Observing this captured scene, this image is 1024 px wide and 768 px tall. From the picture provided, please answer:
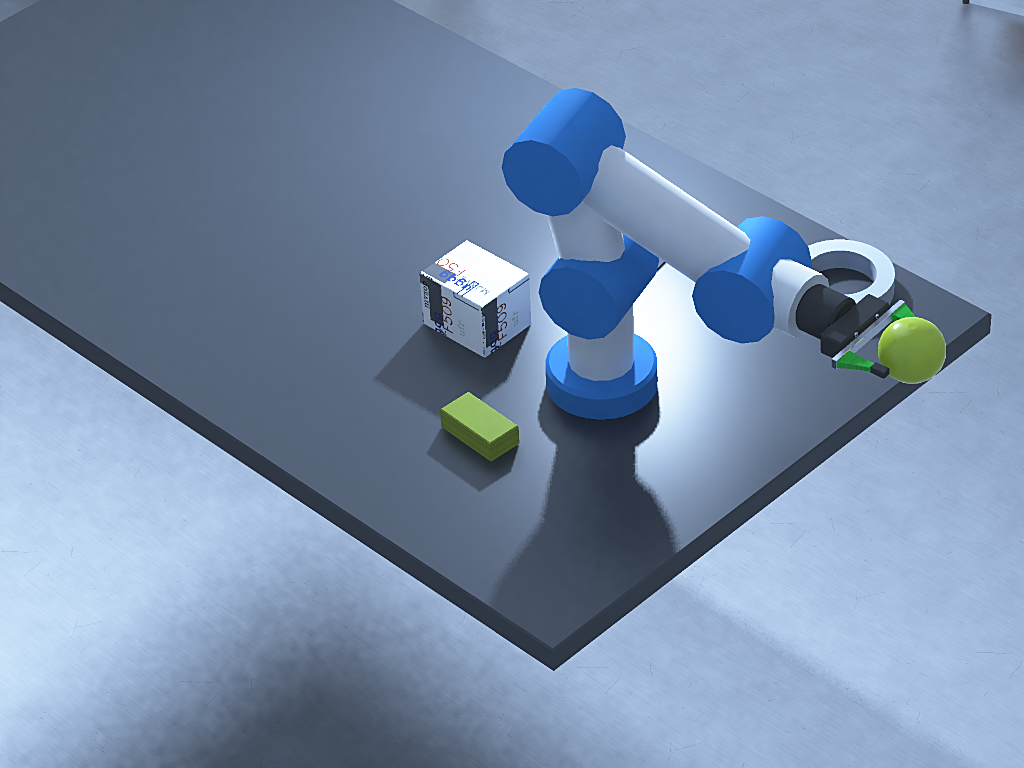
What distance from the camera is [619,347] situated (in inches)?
123.64

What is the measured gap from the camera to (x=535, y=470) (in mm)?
3115

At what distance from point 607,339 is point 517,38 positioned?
172.3cm

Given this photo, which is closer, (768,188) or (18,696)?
(18,696)

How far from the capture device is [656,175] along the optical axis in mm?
3041

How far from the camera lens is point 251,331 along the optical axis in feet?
10.827

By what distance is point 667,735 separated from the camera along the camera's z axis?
365.6cm

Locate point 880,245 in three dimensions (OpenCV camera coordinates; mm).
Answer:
(518, -195, 4350)

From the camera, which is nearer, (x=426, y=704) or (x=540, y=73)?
(x=426, y=704)

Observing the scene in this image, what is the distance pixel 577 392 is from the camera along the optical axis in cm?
315.2

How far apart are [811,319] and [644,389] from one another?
0.225 metres

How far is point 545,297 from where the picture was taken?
3.101m

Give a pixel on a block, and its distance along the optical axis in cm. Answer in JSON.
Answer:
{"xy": [479, 426], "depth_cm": 313.0}

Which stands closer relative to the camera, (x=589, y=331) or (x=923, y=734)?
(x=589, y=331)

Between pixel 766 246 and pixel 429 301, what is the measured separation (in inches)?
15.85

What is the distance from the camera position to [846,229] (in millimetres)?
4380

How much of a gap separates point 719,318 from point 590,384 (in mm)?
167

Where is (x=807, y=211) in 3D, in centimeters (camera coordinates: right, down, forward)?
(42.2, -24.6, 441.6)
